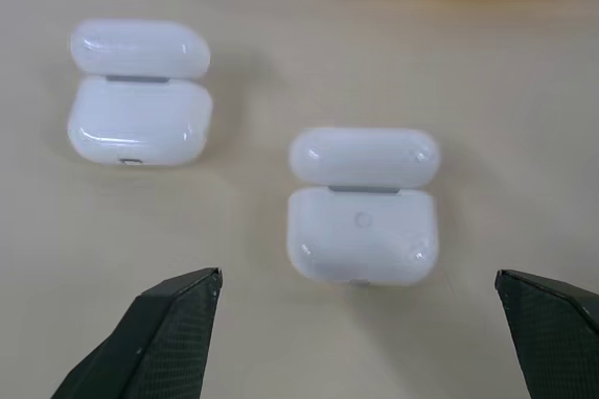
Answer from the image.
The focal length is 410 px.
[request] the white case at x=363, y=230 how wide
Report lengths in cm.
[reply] 4.6 centimetres
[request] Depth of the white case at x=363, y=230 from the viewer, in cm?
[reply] 12.6 centimetres
